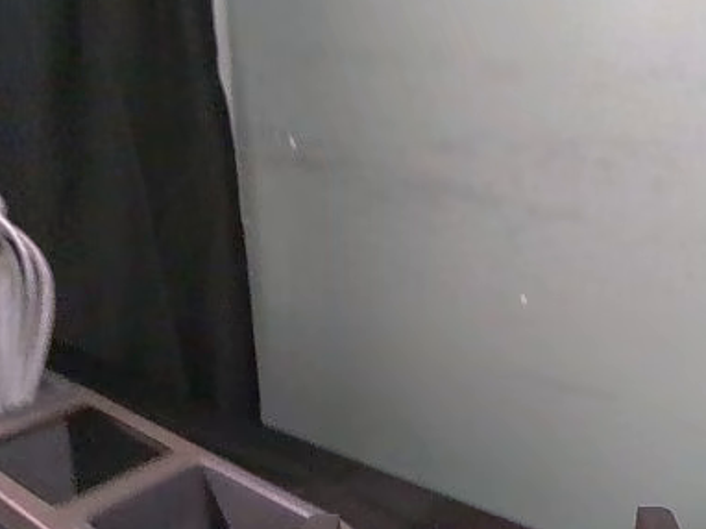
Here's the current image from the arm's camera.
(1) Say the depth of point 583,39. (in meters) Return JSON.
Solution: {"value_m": 0.665}
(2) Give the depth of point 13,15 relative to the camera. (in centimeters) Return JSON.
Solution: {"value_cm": 83.3}
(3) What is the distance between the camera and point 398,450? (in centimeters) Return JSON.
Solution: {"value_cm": 95.2}
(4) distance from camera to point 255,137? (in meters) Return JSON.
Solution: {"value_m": 0.966}
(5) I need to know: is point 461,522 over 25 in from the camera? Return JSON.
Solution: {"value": false}
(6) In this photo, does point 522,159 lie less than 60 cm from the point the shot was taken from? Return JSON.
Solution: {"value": false}
